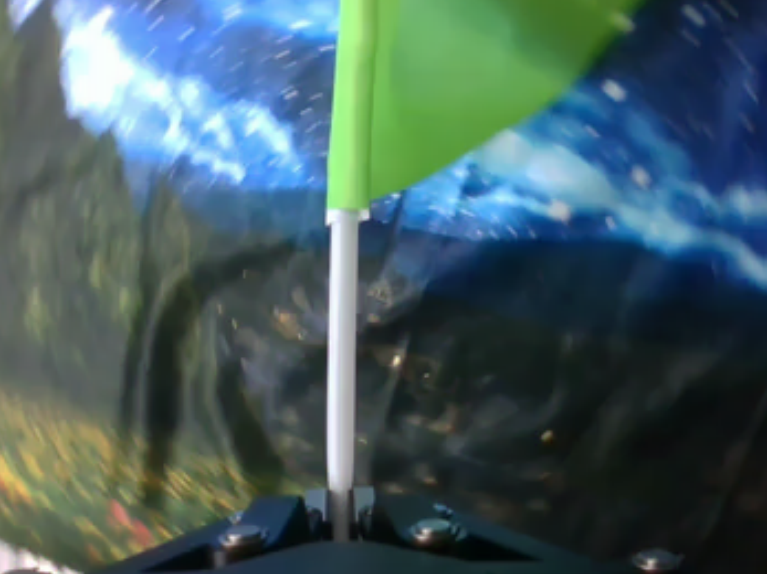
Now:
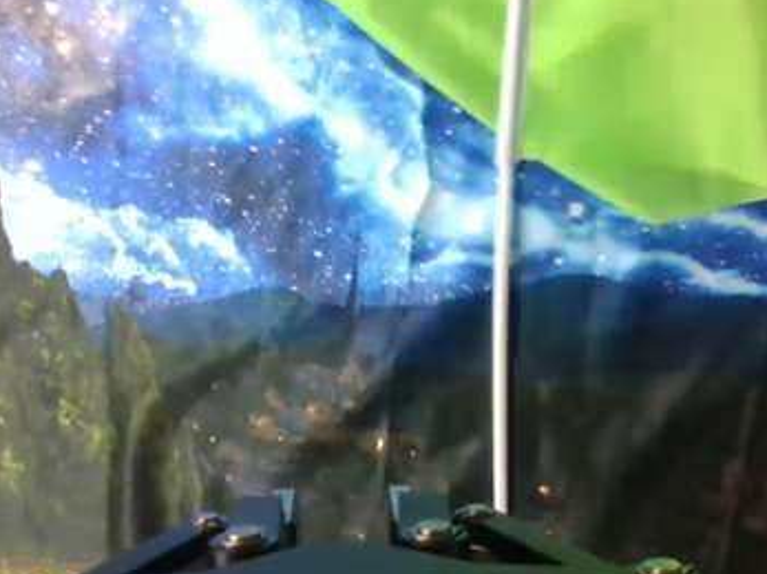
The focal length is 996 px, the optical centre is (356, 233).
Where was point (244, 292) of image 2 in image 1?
[289, 190]
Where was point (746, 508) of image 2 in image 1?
[743, 486]
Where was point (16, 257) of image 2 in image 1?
[70, 109]
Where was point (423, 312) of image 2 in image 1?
[464, 245]
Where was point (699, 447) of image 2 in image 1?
[708, 424]
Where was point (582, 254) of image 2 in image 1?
[635, 220]
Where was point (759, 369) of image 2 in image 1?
out of view
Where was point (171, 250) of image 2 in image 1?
[225, 133]
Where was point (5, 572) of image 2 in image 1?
[16, 406]
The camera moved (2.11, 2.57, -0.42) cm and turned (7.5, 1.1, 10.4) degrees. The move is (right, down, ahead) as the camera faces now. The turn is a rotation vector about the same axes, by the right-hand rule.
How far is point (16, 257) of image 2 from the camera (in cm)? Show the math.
In image 1: (70, 109)
Lens distortion: small
Without the rotation = (70, 109) rotated by (-7.5, -1.1, -10.4) degrees = (45, 294)
Shift in y = 294 − 257 = 37 px
Pixels from centre = 294 − 233 = 61 px
Depth = (focal length × move down − pixels from centre × move ahead) / shift = (996 × 2.57 − 61 × (-0.42)) / 37 = (2559.72 − (-25.62)) / 37 = 2585.34 / 37 = 69.9 cm
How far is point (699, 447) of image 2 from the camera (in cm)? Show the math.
In image 1: (708, 424)
Lens distortion: small
Without the rotation = (708, 424) rotated by (-7.5, -1.1, -10.4) degrees = (738, 493)
Shift in y = 493 − 447 = 46 px
Pixels from centre = 493 − 233 = 260 px
Depth = (focal length × move down − pixels from centre × move ahead) / shift = (996 × 2.57 − 260 × (-0.42)) / 46 = (2559.72 − (-109.2)) / 46 = 2668.92 / 46 = 58.0 cm
